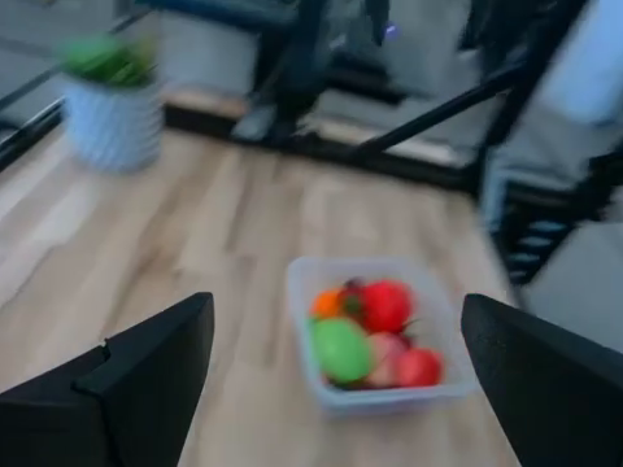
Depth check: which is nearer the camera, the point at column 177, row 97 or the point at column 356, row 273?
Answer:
the point at column 356, row 273
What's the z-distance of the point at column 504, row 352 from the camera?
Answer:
8.9 centimetres
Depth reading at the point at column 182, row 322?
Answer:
8.4 centimetres
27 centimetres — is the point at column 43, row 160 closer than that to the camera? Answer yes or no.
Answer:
no
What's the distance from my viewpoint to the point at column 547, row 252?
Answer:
85.0 centimetres
